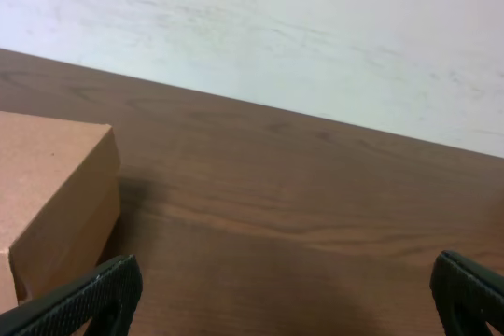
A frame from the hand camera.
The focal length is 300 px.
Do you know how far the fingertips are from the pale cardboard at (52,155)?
18.9 centimetres
